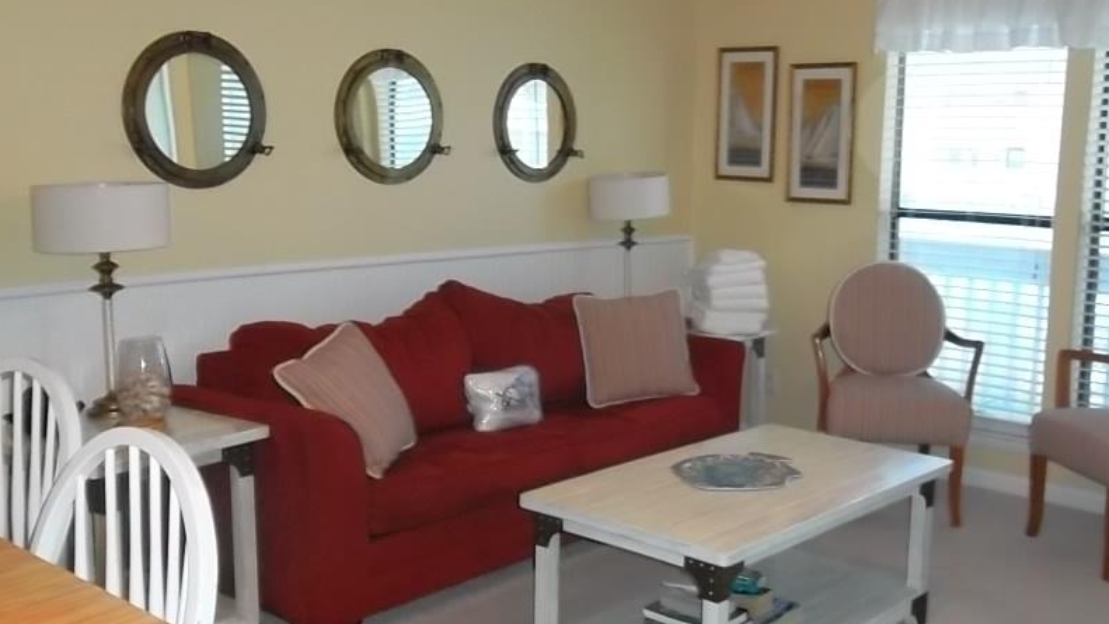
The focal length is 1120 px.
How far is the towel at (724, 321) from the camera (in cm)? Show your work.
Endpoints: (691, 322), (765, 325)
Physical size ~ 32.6 cm
Size in the image = sqrt((765 - 691)**2 + (325 - 322)**2) = 74 px
Distance = focal length * physical size / size in the image = 1120 * 32.6 / 74 = 493.4 cm
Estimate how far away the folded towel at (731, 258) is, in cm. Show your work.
Endpoints: (704, 261), (765, 261)
Physical size ~ 26.5 cm
Size in the image = 765 - 704 = 61 px
Distance = focal length * physical size / size in the image = 1120 * 26.5 / 61 = 486.6 cm
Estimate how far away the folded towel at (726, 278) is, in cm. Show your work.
Endpoints: (694, 278), (766, 276)
Physical size ~ 31.2 cm
Size in the image = sqrt((766 - 694)**2 + (278 - 276)**2) = 72 px
Distance = focal length * physical size / size in the image = 1120 * 31.2 / 72 = 485.3 cm
